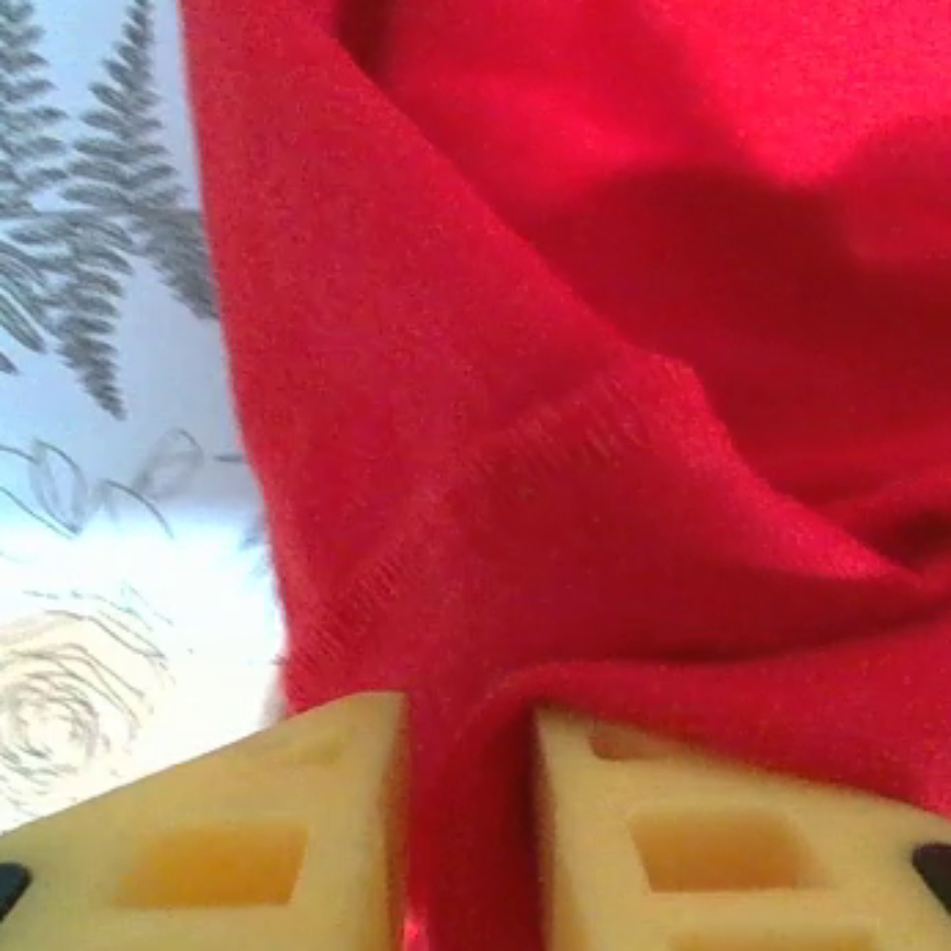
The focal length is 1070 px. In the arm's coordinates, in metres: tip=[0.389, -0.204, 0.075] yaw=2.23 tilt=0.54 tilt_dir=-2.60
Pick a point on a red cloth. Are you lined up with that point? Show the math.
Red cloth: at (754, 111)
Going straight down, the gripper lands at: (469, 739)
Offset right in the picture ~ 0.042 m
Offset up in the picture ~ 0.069 m
Picture right, in the arm's axes = (cos(yaw), sin(yaw)) = (cos(2.23), sin(2.23)) = (-0.612, 0.790)
Picture up, in the arm's axes = (-sin(yaw), cos(yaw)) = (-0.790, -0.612)
Move = offset right * picture right + offset up * picture up = 0.042 * (-0.612, 0.790) + 0.069 * (-0.790, -0.612) = (-0.080, -0.009) m
Target = tip + move = (0.389, -0.204) + (-0.080, -0.009) = (0.309, -0.213) m
Length of the move = sqrt((-0.080)**2 + (-0.009)**2) = 0.081 m
Lined up (within 0.02 m)? 0.081 >= 0.02, so no
